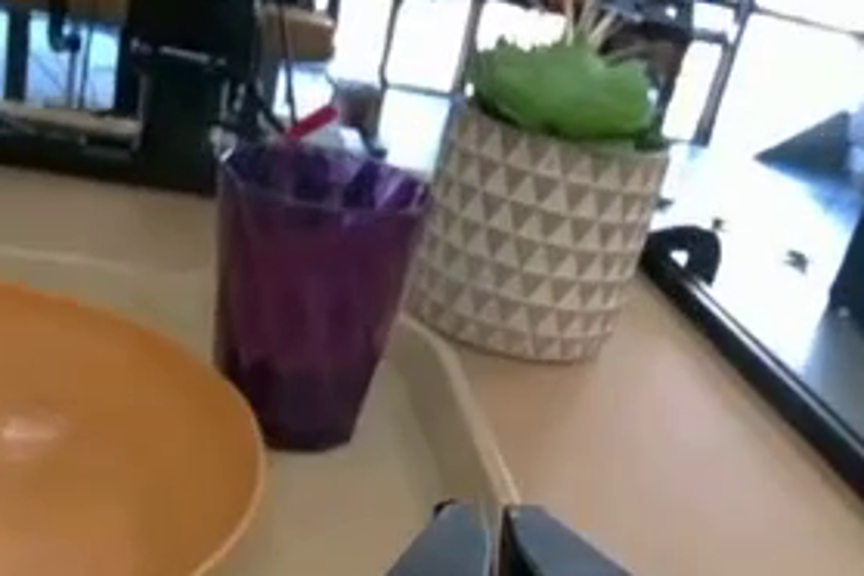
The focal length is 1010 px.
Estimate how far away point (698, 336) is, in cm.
70.0
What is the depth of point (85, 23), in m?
1.730
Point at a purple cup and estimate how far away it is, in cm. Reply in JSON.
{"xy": [289, 314], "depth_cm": 41.3}
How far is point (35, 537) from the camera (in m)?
0.362
